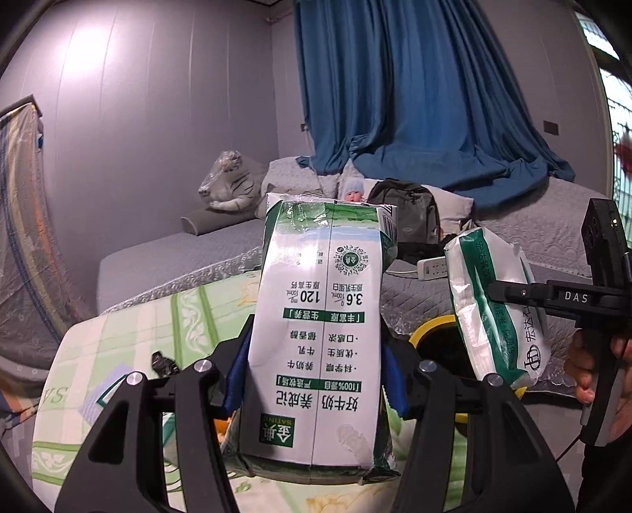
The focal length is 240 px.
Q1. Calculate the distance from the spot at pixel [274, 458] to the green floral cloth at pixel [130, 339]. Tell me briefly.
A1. About 546 mm.

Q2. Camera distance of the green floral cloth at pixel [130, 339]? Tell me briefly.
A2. About 413 mm.

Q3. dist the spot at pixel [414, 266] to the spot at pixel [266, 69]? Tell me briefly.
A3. Looks like 2480 mm.

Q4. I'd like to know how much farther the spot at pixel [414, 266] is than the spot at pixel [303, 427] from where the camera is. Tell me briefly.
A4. Just about 897 mm.

